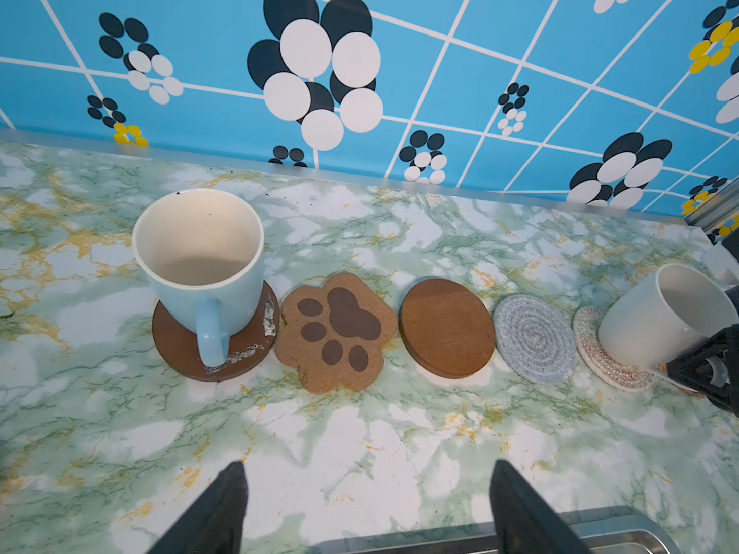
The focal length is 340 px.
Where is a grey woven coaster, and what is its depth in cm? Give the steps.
Location: (534, 336)
Opposite edges: (529, 295), (541, 384)
Span in the image = sqrt((541 - 529)**2 + (384 - 295)**2) = 90 px
Real span ~ 10.5 cm
Distance from the camera = focal length * real span / span in the image = 340 * 10.5 / 90 = 39.7 cm
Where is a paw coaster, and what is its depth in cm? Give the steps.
Location: (336, 332)
Opposite edges: (292, 291), (377, 377)
Span in the image = sqrt((377 - 292)**2 + (377 - 291)**2) = 121 px
Real span ~ 12.3 cm
Distance from the camera = focal length * real span / span in the image = 340 * 12.3 / 121 = 34.6 cm
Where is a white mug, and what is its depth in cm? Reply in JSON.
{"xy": [659, 315], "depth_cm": 33.7}
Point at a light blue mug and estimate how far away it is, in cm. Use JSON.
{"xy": [201, 259], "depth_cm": 29.6}
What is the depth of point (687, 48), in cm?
41.5
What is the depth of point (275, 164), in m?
0.485
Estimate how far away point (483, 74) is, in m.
0.419
